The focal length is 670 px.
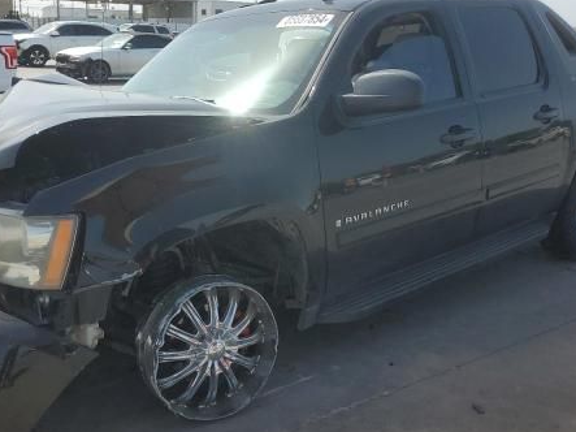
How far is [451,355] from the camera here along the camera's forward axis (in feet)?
12.0

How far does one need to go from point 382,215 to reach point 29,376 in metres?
1.83

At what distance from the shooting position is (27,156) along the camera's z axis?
2.43 m

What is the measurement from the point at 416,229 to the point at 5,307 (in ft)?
6.89

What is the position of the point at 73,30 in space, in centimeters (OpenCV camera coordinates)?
(-853, -737, 2645)

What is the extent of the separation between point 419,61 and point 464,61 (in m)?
0.36

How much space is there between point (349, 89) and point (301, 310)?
42.5 inches

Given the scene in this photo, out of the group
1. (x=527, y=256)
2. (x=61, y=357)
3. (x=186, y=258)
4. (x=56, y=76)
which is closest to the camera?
(x=61, y=357)

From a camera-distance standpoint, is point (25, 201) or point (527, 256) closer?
point (25, 201)

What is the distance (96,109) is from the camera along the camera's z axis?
268 centimetres

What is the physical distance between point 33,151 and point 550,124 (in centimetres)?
327

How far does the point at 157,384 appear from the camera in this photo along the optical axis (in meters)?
2.79

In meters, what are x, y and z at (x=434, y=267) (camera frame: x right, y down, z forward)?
(0.82, 0.29, 3.81)

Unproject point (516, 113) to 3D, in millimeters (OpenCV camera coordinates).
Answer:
(1364, -609, 4090)

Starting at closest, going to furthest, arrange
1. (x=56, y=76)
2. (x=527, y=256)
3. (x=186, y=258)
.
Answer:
(x=186, y=258) < (x=56, y=76) < (x=527, y=256)

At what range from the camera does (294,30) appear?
3.50 meters

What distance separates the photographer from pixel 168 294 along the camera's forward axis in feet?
8.84

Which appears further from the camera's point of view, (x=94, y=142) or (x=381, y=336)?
(x=381, y=336)

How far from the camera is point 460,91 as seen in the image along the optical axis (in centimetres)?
380

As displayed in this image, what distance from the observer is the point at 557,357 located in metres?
3.68

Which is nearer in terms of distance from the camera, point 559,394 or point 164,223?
point 164,223

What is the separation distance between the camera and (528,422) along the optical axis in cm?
304

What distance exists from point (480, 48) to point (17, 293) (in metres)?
2.94
